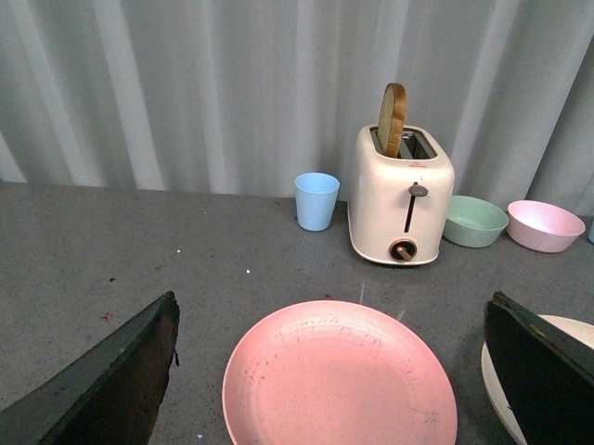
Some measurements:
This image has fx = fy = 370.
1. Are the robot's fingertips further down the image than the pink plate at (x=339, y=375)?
No.
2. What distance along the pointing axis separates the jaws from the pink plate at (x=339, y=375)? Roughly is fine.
Around 19 centimetres.
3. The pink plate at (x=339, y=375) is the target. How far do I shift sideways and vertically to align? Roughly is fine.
Right by 4 centimetres and down by 27 centimetres.
